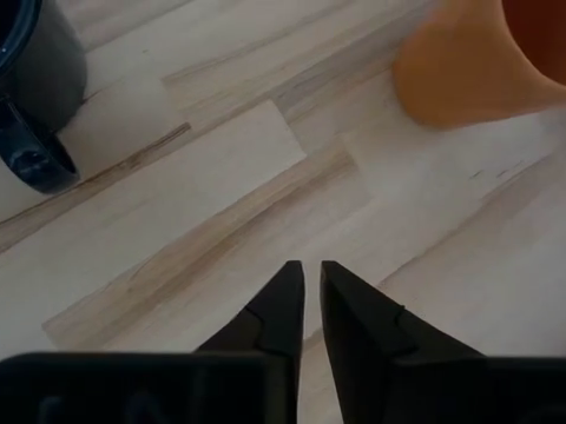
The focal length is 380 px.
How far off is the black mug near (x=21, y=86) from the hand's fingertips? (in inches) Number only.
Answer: 5.1
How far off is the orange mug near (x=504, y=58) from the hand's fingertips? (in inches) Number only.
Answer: 5.4
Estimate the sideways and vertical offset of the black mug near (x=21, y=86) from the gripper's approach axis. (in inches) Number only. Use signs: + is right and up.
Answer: [-4.2, 2.1]
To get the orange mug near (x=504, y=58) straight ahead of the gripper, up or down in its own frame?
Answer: up
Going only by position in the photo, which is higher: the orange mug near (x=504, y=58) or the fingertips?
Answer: the orange mug near (x=504, y=58)
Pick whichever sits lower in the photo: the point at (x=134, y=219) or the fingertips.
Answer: the fingertips
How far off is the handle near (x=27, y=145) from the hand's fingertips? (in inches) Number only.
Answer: 4.8
